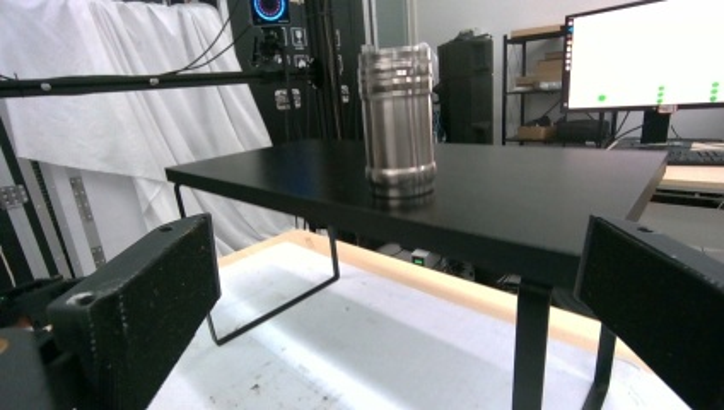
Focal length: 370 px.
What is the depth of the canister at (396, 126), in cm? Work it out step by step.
True size ~ 3.7 cm
Endpoints: (364, 128), (430, 125)
Size in pixels = sqrt((430 - 364)**2 + (128 - 125)**2) = 66 px
Distance = focal length * true size / size in pixels = 370 * 3.7 / 66 = 20.7 cm
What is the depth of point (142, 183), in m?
1.664
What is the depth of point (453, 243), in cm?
16.1
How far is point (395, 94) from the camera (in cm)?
19.3
